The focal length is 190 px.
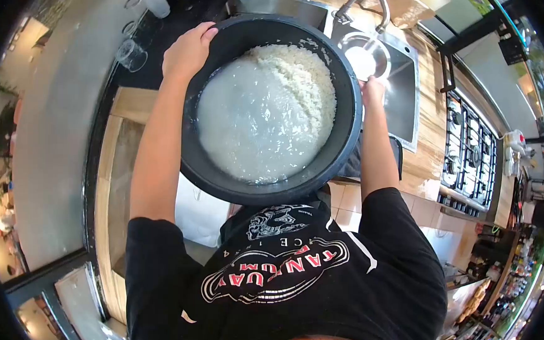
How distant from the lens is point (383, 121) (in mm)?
402

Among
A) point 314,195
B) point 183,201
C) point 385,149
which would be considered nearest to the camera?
point 385,149

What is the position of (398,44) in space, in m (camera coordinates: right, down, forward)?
(0.473, -0.472, 0.492)

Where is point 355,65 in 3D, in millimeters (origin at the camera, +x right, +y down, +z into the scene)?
(337, -424, 648)

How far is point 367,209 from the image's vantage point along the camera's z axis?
0.354 m

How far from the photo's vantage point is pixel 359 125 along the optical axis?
311 millimetres

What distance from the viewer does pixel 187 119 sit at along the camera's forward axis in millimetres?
398

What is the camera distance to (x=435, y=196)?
515mm

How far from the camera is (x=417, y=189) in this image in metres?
0.532

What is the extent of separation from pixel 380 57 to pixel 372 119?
24.9cm

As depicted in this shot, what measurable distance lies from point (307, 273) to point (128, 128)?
65.5cm

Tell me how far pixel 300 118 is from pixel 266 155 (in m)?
0.119

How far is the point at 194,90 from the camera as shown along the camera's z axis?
1.322 ft

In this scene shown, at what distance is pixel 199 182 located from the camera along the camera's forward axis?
30.4 cm

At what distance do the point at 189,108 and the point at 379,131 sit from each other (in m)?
0.446

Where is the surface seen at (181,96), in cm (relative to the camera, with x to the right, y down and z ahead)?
(-14.5, -11.7, 26.8)

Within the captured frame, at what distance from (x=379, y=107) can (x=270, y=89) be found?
27.5 centimetres

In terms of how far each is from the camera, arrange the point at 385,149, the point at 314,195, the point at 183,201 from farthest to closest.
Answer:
the point at 183,201 > the point at 314,195 > the point at 385,149

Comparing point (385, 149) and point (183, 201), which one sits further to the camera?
point (183, 201)

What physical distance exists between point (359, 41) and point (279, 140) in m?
0.413

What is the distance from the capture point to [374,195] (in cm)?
36.1
